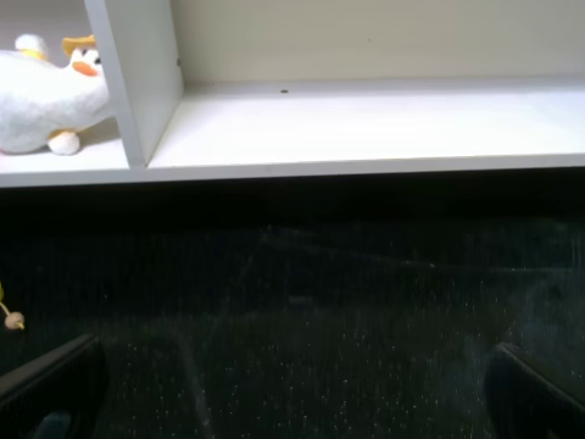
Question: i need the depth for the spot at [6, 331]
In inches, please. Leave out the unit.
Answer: 11

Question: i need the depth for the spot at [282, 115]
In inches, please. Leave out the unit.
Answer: 15

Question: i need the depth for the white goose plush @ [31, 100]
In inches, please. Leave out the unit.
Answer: 11

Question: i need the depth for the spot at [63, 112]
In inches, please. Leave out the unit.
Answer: 12

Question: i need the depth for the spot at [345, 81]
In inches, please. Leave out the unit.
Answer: 18

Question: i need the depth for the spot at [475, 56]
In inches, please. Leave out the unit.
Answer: 17

